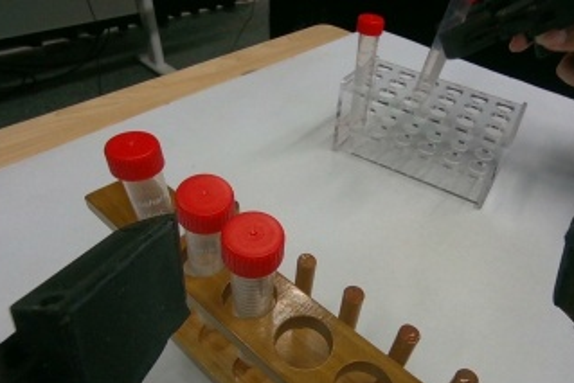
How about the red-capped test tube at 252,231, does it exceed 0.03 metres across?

nope

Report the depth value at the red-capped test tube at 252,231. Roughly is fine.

13 centimetres

